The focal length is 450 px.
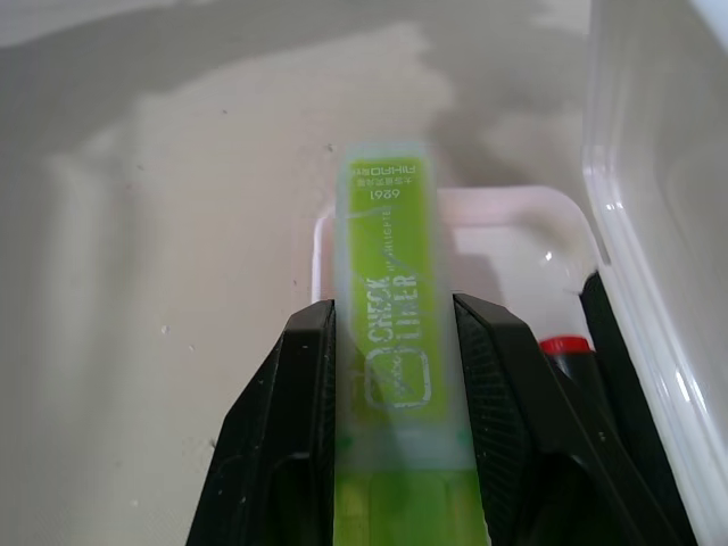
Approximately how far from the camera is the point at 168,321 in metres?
0.14

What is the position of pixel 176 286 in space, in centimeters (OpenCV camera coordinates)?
(-6.1, 0.5, 15.2)

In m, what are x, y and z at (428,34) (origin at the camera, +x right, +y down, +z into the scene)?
(0.034, -0.117, 0.219)

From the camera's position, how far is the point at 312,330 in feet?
0.26

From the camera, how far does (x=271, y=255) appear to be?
15.7 centimetres

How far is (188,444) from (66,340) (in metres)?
0.05

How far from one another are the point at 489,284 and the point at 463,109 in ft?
0.29

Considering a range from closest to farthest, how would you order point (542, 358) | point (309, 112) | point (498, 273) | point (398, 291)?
point (542, 358) < point (398, 291) < point (498, 273) < point (309, 112)

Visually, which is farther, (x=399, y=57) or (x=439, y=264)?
(x=399, y=57)

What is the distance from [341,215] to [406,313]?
2.9cm

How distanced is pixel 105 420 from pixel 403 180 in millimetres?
109

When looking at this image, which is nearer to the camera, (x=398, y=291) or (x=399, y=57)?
(x=398, y=291)

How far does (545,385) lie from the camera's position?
0.211 ft

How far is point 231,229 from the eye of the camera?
6.42 inches

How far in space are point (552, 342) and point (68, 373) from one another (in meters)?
0.14

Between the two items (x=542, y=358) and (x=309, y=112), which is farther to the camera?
(x=309, y=112)

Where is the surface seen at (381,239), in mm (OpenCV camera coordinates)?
(5, -7, 97)

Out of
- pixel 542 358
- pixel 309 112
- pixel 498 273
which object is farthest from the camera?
pixel 309 112

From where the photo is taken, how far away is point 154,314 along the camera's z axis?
0.15m

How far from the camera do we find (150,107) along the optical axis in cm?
19.5

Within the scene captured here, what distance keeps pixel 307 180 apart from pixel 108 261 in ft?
0.25

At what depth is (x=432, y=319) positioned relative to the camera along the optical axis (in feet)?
0.28

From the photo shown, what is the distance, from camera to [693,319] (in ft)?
0.37
